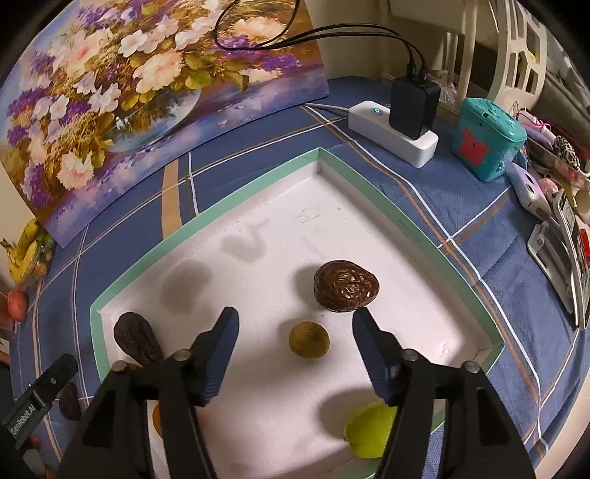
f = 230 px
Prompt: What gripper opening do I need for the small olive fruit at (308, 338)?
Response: 0.026m.

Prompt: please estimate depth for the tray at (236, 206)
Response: 0.198m.

